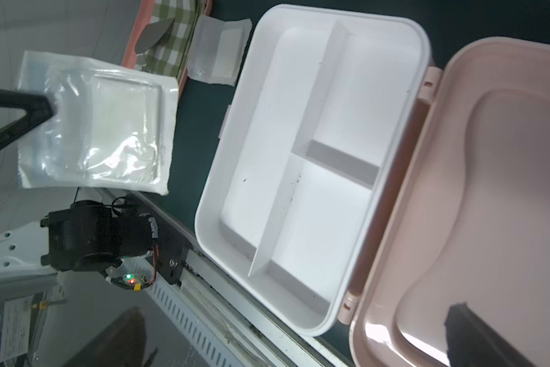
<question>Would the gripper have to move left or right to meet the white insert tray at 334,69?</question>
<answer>Right</answer>
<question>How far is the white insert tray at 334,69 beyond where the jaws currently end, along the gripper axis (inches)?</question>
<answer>Roughly 7.8 inches</answer>
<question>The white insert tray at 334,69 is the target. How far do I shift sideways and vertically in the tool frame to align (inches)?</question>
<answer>Right by 1.4 inches, up by 1.3 inches</answer>
